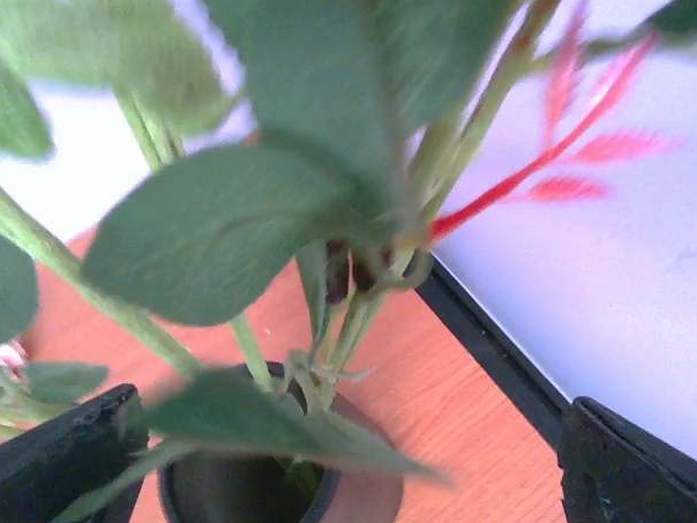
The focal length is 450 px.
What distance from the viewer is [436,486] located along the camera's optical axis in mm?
340

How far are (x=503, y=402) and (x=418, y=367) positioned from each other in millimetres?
73

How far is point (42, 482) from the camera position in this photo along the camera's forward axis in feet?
0.203

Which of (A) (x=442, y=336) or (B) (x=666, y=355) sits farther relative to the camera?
(A) (x=442, y=336)

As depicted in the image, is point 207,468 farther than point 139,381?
No

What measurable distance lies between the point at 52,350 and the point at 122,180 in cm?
19.4

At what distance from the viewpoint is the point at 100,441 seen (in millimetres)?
74

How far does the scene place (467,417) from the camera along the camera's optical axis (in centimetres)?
36.0

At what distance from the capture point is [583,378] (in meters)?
0.346

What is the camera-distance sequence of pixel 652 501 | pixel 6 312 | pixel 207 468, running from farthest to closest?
1. pixel 207 468
2. pixel 6 312
3. pixel 652 501

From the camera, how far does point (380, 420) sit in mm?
369

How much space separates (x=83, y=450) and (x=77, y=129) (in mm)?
461

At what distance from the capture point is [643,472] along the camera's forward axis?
2.62 inches

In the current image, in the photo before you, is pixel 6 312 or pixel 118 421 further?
pixel 6 312

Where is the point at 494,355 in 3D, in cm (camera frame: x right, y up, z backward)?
(13.6, -8.7, -42.0)

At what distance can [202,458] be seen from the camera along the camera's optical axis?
18.1cm

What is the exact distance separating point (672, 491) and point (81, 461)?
0.086 meters

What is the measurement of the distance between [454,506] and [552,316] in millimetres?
159

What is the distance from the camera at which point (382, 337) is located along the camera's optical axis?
1.320 feet

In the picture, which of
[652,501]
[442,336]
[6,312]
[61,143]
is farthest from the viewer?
[61,143]

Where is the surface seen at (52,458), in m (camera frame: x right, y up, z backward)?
(-0.042, -0.028, -0.063)

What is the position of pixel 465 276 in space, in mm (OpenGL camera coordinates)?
(112, -14, -433)

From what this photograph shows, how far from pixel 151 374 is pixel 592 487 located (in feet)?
1.352
